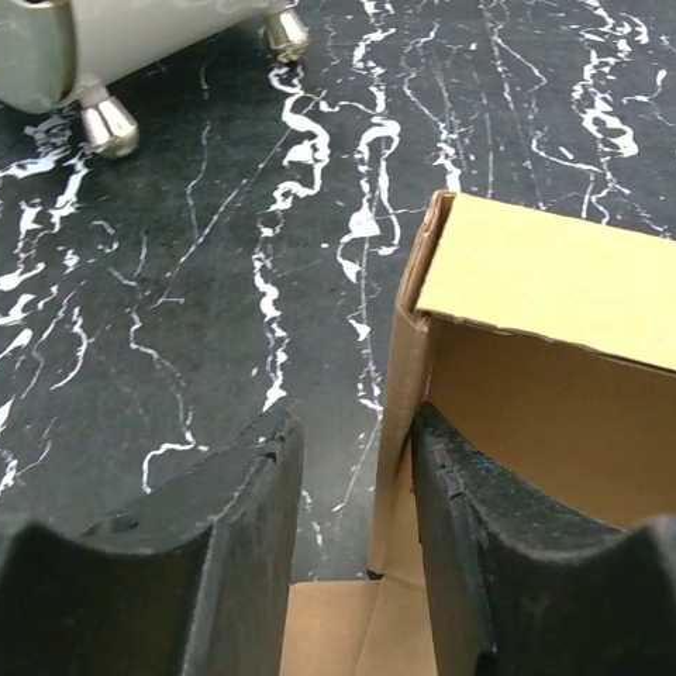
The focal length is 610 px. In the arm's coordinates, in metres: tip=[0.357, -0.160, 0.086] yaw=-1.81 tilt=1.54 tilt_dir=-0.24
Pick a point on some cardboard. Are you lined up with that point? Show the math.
Cardboard: at (602, 337)
Where the gripper would land if it went straight down: (349, 525)
Error right in the image ~ 0.039 m
Error up in the image ~ -0.016 m, after correcting for the viewing angle (in raw pixels, the point is above the landing spot)
Image right, in the arm's axes = (cos(yaw), sin(yaw)) = (cos(-1.81), sin(-1.81)) = (-0.237, -0.972)
Image up, in the arm's axes = (-sin(yaw), cos(yaw)) = (0.972, -0.237)
Move = error right * image right + error up * image up = 0.039 * (-0.237, -0.972) + (-0.016) * (0.972, -0.237) = (-0.025, -0.034) m
Target = tip + move = (0.357, -0.160) + (-0.025, -0.034) = (0.332, -0.194) m
Distance to move = sqrt((-0.025)**2 + (-0.034)**2) = 0.042 m
Lined up (within 0.02 m)? 0.042 >= 0.02, so no
